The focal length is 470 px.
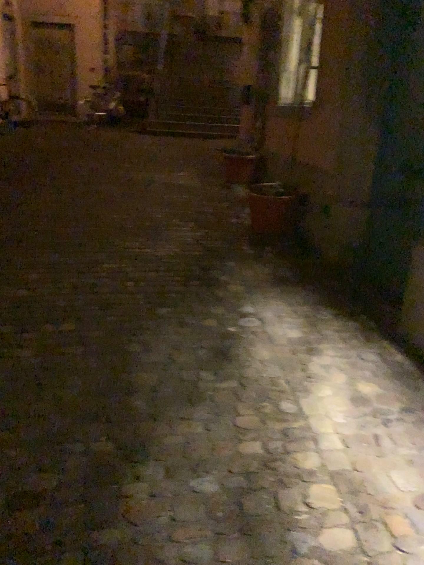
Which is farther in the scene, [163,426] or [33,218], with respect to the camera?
[33,218]

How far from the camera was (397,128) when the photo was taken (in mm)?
2979

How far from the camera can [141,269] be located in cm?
343

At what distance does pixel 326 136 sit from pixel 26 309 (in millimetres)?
2602

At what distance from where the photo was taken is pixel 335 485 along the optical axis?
5.41 ft

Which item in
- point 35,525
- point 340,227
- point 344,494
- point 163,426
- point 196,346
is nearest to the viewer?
point 35,525

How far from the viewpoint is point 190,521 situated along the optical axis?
1513mm

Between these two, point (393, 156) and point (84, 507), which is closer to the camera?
point (84, 507)

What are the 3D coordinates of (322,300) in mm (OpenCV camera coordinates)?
(718, 154, 3025)

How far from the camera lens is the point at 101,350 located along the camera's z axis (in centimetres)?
242

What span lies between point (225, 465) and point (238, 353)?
779mm

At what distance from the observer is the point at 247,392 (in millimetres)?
2133

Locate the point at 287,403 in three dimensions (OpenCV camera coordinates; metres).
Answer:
(0.33, 0.56, 2.06)

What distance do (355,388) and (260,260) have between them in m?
1.65

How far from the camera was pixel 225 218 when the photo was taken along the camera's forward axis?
4.68 metres

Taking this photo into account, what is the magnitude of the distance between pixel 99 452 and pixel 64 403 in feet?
1.13

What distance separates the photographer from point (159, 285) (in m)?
3.20

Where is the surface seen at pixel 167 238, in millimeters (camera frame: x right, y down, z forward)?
(-377, -330, 4078)

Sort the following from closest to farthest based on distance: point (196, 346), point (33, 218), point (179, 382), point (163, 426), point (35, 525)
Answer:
point (35, 525) < point (163, 426) < point (179, 382) < point (196, 346) < point (33, 218)

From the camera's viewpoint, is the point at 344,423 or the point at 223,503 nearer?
the point at 223,503

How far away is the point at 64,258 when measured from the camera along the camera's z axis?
3.58 m

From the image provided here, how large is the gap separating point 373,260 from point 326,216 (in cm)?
59

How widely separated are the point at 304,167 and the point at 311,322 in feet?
6.35
